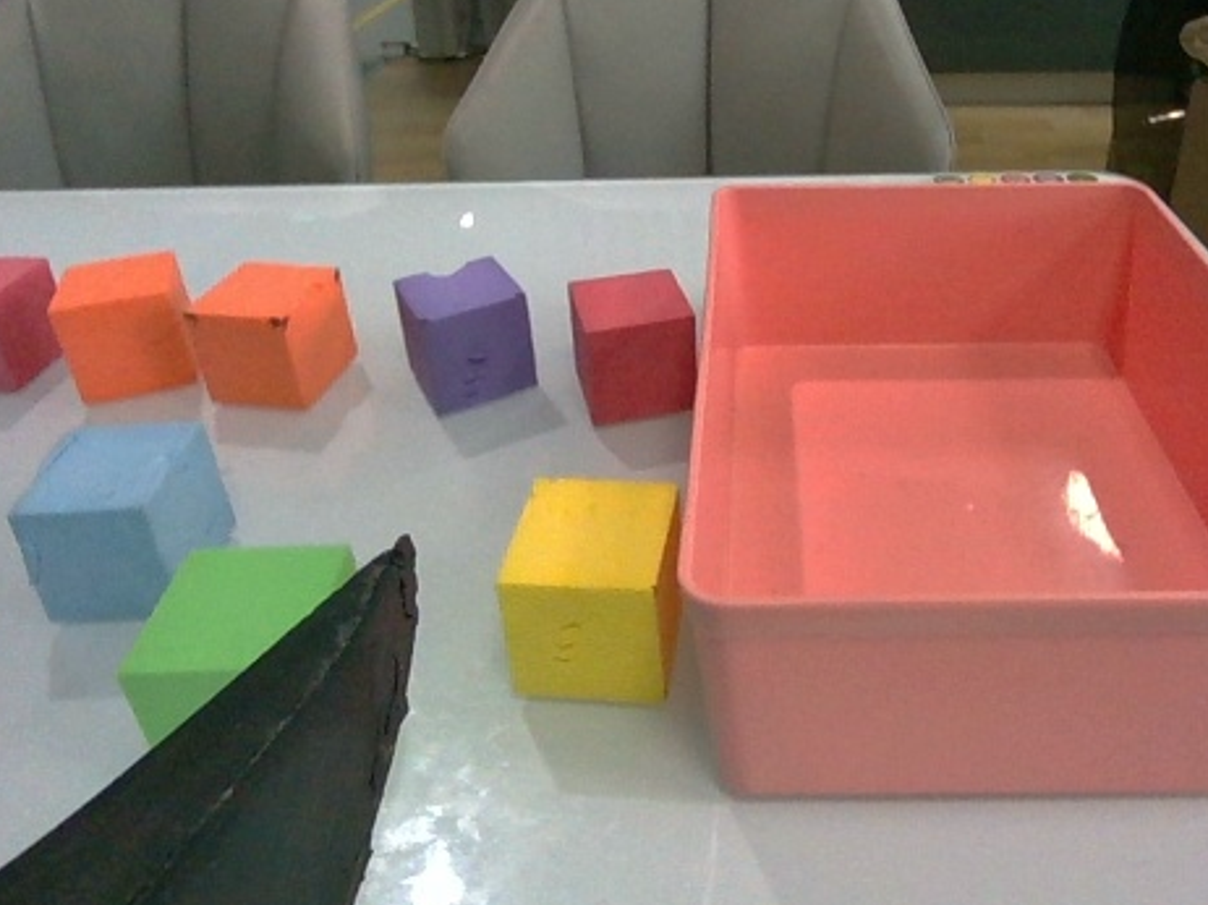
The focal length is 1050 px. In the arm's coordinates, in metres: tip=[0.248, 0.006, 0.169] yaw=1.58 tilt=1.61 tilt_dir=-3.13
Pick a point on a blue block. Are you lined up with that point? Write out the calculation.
Blue block: at (121, 516)
Where the gripper would land if lowered vertically: below the image
Gap right in the image ~ -0.259 m
Gap up in the image ~ 0.254 m
Image right, in the arm's axes = (cos(yaw), sin(yaw)) = (cos(1.58), sin(1.58)) = (-0.009, 1.000)
Image up, in the arm's axes = (-sin(yaw), cos(yaw)) = (-1.000, -0.009)
Move = gap right * image right + gap up * image up = -0.259 * (-0.009, 1.000) + 0.254 * (-1.000, -0.009) = (-0.252, -0.261) m
Goal = tip + move = (0.248, 0.006) + (-0.252, -0.261) = (-0.004, -0.255) m
Length of the move = sqrt((-0.252)**2 + (-0.261)**2) = 0.363 m
Lined up (within 0.02 m)? 0.363 >= 0.02, so no
